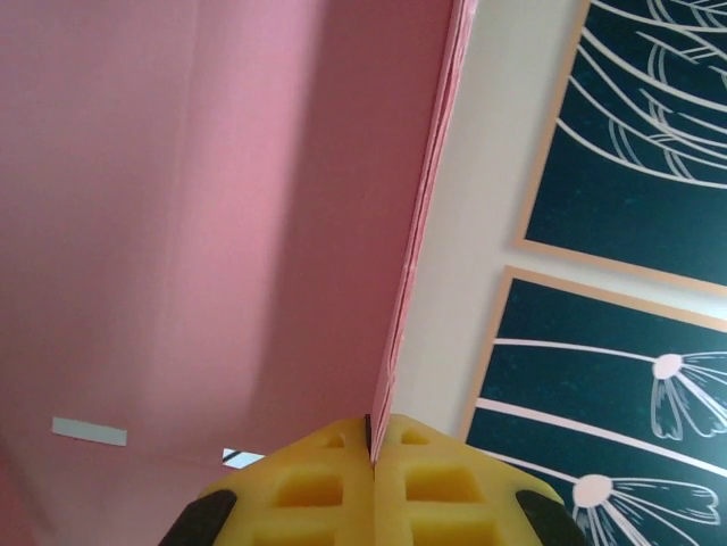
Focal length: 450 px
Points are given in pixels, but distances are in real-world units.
The straight-line distance between point column 665, row 444 and point column 635, row 279 is 0.165 m.
In the real scene, point column 457, row 159 and point column 619, row 477 are separated by 0.374 m, point to point.
Straight-line distance, point column 708, row 373 to point column 693, row 253: 0.117 m.
The camera depth at point column 635, row 279 is 0.450 m.
Relative to the camera, point column 693, row 253 sits at a depth of 0.435 m.
